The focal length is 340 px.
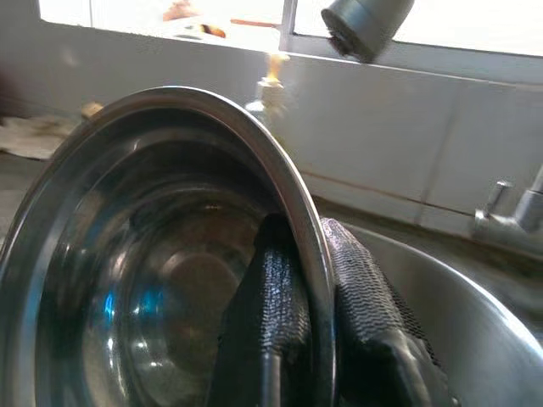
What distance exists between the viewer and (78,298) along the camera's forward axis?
145 millimetres

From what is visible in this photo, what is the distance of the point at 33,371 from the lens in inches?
5.20

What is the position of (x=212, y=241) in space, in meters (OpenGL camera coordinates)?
(-0.024, -0.017, -0.142)

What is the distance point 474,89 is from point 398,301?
39.8 cm

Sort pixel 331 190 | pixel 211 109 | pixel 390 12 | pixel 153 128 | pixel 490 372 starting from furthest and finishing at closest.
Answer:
pixel 331 190 → pixel 490 372 → pixel 390 12 → pixel 153 128 → pixel 211 109

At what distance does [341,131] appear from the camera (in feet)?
1.48

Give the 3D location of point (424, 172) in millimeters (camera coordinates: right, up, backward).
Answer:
(190, 35, -426)

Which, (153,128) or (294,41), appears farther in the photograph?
(294,41)

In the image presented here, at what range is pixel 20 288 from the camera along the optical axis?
134 millimetres

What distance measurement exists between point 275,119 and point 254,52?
0.11 metres

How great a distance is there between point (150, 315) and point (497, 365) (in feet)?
0.99

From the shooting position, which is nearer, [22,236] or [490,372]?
[22,236]

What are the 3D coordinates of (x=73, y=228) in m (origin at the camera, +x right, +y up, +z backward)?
(-0.082, -0.012, -0.144)

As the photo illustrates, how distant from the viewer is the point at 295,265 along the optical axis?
0.226ft

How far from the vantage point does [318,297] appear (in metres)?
0.06

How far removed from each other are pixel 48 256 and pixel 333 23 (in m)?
0.20

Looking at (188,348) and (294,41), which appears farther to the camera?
(294,41)

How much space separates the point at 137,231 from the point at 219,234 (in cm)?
3.9

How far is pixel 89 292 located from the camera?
0.15 meters

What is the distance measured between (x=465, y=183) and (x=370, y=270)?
15.91 inches

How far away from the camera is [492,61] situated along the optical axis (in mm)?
410

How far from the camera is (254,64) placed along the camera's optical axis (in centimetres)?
47.0

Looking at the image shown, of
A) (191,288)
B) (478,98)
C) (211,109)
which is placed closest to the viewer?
(211,109)
